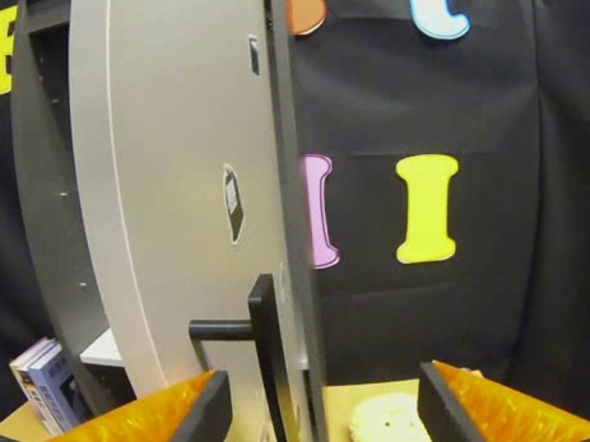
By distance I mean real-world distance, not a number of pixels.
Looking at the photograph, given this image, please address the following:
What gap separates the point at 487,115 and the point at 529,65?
22.8 cm

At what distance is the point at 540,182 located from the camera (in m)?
1.018

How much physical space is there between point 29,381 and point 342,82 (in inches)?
41.79

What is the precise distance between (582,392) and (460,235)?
2.098ft

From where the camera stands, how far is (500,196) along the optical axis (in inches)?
40.58

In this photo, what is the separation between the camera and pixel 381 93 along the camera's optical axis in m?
0.971

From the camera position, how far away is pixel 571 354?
90.6cm

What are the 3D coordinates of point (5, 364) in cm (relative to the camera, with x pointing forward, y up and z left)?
(110.4, -58.4, 100.3)

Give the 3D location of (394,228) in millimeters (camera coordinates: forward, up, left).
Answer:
(1048, -24, -254)

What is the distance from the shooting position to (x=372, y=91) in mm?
969

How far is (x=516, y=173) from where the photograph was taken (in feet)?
3.337

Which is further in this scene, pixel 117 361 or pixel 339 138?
pixel 339 138

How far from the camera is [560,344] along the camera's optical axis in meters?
0.950

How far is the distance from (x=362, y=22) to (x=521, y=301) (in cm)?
100.8

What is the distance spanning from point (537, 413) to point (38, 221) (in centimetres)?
65.0

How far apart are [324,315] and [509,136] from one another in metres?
0.745

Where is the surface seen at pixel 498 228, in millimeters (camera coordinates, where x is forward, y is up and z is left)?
(1049, -30, -556)

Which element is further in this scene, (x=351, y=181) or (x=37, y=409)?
(x=351, y=181)

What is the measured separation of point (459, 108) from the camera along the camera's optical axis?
981 mm

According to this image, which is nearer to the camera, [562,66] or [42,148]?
[42,148]

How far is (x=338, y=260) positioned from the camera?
41.91 inches
